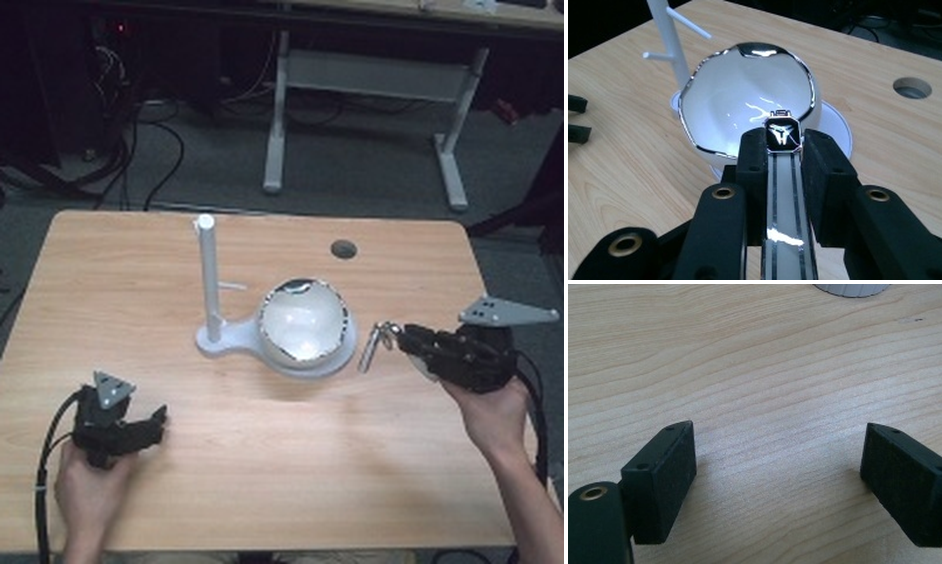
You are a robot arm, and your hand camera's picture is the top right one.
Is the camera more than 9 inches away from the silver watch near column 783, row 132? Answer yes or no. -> no
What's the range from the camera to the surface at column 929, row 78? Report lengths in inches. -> 14.9
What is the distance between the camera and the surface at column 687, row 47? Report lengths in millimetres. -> 507
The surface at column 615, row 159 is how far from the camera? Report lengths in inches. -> 13.4
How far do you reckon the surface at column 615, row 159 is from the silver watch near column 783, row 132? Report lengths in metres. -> 0.286
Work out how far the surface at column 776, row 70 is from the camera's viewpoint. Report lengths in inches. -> 10.6
